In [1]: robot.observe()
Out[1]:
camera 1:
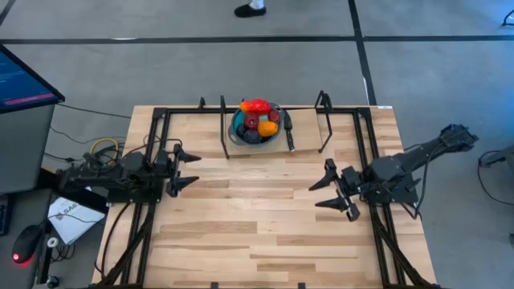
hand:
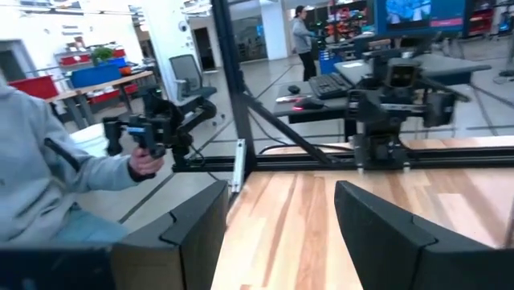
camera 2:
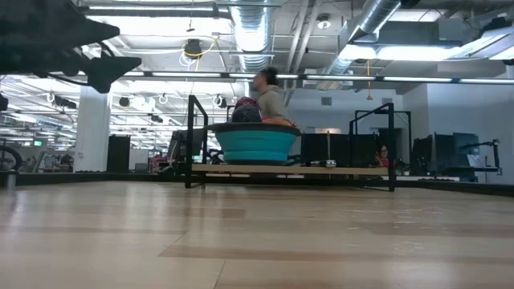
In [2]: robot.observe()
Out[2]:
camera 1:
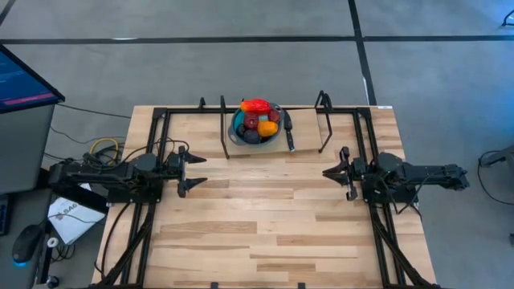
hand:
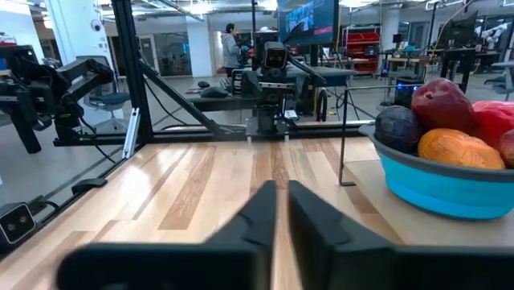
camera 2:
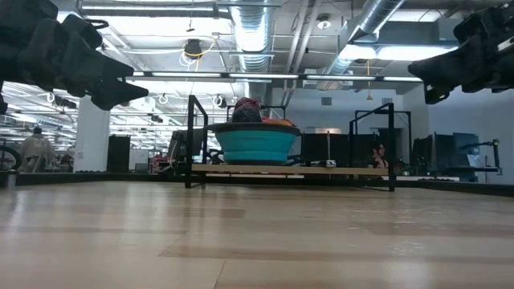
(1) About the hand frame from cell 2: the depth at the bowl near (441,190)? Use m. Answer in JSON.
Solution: {"answer_m": 0.29}
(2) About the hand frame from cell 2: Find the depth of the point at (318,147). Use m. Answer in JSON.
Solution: {"answer_m": 0.68}
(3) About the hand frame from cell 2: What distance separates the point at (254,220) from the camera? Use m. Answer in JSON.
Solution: {"answer_m": 0.07}
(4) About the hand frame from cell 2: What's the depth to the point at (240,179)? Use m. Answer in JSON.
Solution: {"answer_m": 0.53}
